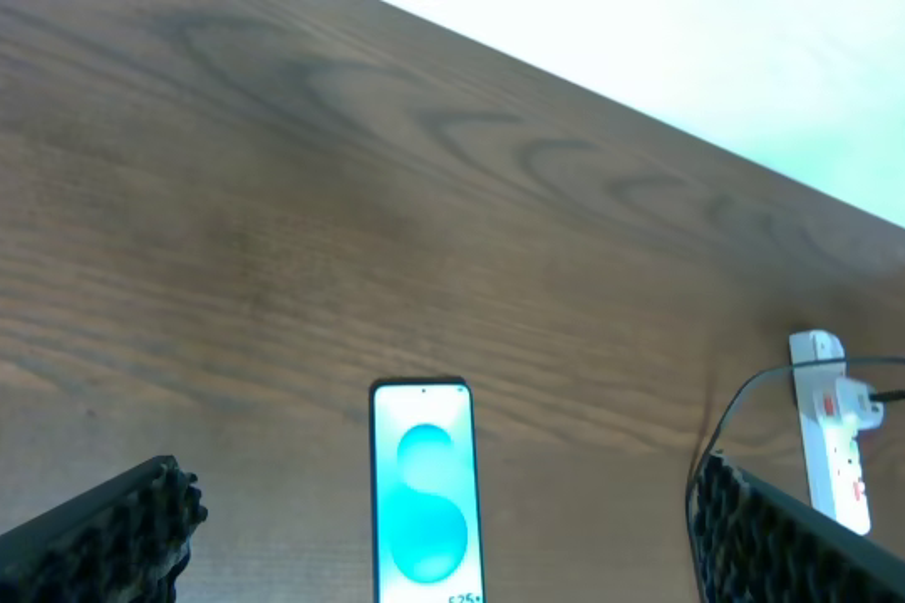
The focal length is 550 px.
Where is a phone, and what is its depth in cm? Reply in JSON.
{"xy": [426, 510], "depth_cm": 35.9}
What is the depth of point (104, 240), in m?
0.321
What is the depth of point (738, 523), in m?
0.087
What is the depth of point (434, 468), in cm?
36.9
